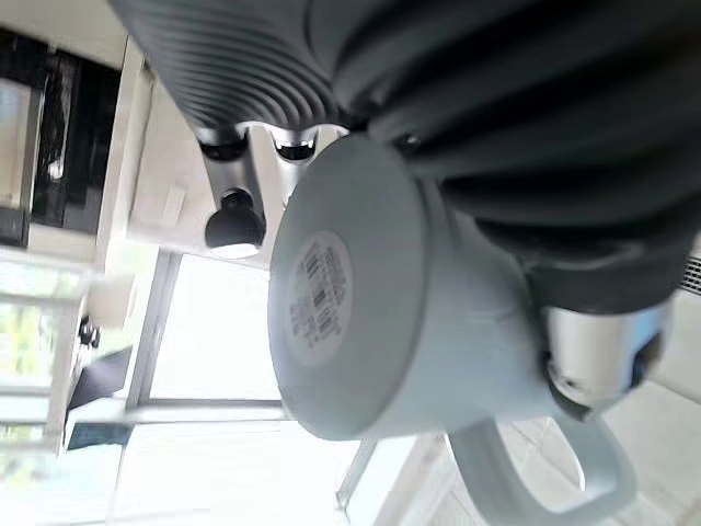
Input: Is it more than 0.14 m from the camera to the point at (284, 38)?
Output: No.
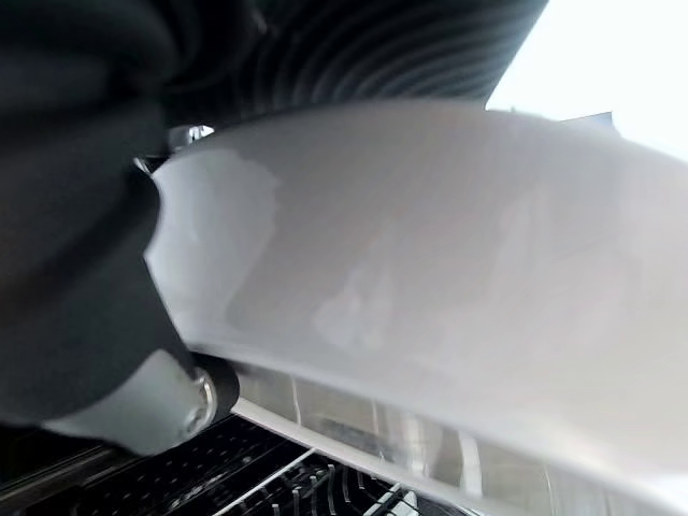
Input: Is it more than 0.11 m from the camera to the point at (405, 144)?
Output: No.
